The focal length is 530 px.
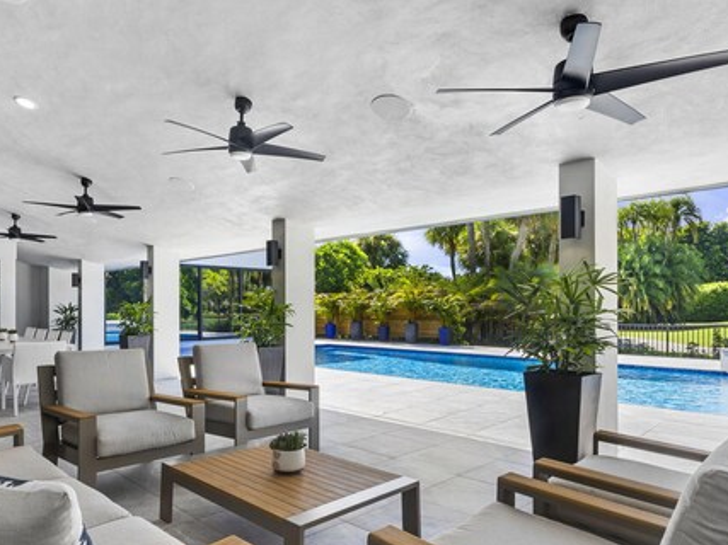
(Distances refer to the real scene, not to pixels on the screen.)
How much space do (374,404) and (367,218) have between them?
8.21ft

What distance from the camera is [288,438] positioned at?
2.65 m

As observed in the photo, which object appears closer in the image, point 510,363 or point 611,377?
point 611,377

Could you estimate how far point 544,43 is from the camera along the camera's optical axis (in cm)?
312

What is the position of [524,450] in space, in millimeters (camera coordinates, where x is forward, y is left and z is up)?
(4357, -1285, -1454)

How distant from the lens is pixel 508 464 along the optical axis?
3984 millimetres

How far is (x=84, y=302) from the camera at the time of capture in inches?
464

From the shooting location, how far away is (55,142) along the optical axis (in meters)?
5.26

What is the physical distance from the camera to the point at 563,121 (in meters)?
4.00

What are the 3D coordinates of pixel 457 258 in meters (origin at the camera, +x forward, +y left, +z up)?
(18.52, -3.15, 0.47)

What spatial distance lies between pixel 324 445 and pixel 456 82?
2.98 meters

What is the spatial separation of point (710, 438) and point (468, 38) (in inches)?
157

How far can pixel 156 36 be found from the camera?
11.1 feet

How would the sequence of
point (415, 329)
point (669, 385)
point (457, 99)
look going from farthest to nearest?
point (415, 329) > point (669, 385) > point (457, 99)

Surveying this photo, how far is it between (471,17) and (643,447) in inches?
92.7

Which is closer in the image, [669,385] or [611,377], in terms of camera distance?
[611,377]

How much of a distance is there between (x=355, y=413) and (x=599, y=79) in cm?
407

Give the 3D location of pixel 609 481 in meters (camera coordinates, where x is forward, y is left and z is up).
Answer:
(2.06, -0.92, -0.80)

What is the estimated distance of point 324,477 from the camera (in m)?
2.57

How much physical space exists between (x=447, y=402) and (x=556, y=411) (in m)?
2.58

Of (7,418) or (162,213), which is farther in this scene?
(162,213)

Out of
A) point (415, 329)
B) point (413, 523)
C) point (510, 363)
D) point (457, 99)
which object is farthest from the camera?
point (415, 329)

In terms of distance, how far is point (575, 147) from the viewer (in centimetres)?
441
